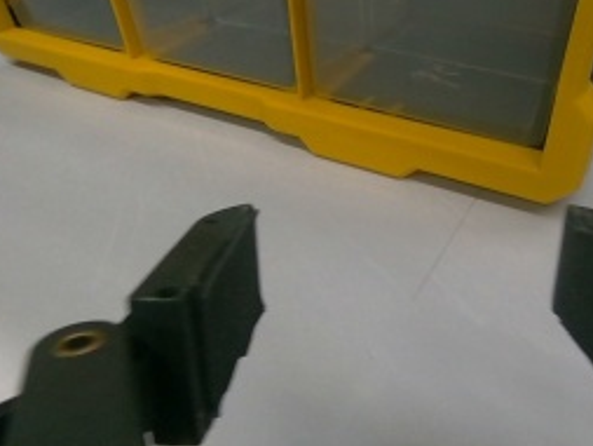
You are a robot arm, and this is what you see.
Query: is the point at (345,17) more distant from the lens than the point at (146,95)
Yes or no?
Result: No
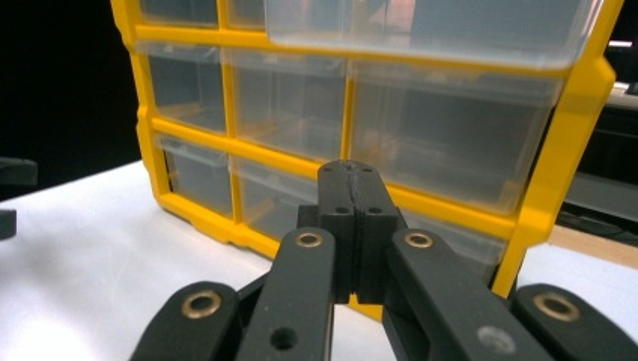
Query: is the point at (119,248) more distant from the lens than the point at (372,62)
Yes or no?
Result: Yes
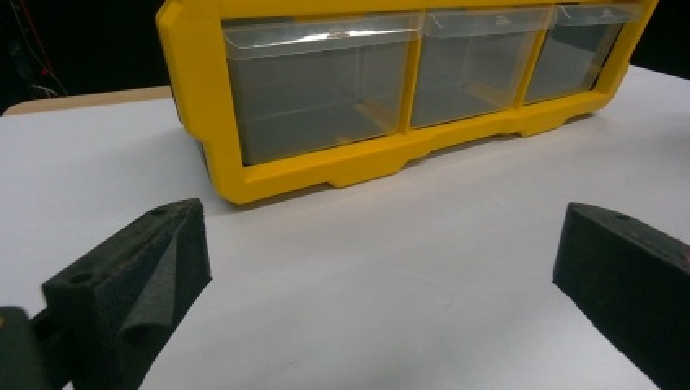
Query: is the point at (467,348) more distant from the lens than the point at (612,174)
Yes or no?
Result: No
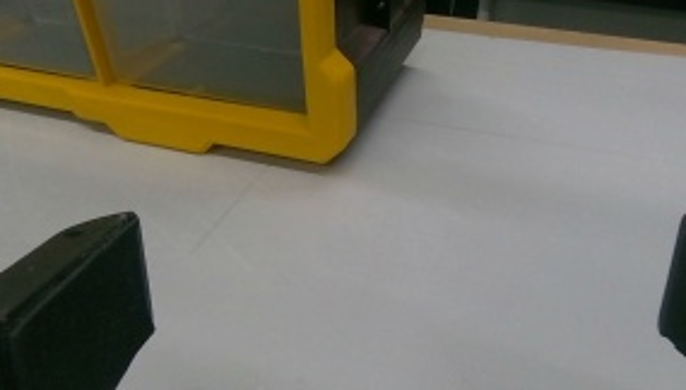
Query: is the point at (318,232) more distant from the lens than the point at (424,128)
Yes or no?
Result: No
